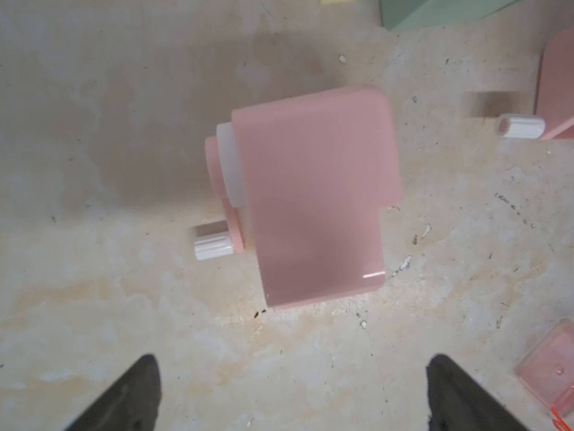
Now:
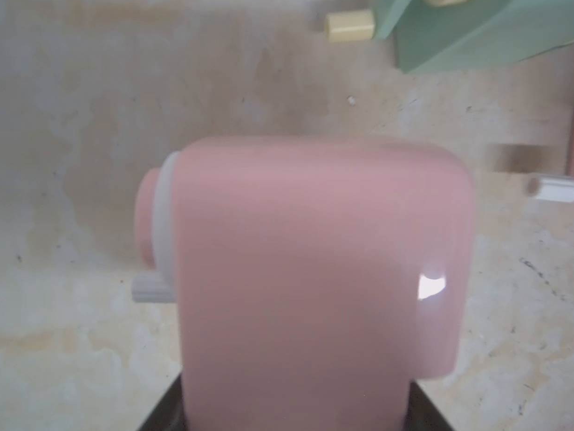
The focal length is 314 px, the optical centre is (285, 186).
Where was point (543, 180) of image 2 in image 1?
[511, 120]
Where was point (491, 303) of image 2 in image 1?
[471, 233]
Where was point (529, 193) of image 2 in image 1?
[500, 132]
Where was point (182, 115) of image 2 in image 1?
[191, 80]
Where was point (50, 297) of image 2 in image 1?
[84, 251]
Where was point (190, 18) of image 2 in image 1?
out of view
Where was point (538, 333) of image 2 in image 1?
[512, 257]
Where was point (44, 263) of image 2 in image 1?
[76, 221]
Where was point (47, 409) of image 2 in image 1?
[89, 349]
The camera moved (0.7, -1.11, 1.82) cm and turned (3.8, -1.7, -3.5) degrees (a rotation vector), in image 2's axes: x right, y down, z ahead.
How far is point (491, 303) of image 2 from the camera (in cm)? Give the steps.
In image 1: (471, 233)
Lens distortion: small, but non-square pixels can throw off triangulation
Depth ≈ 16.1 cm
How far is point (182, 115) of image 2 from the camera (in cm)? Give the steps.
In image 1: (191, 80)
Lens distortion: small, but non-square pixels can throw off triangulation
Depth ≈ 13.9 cm
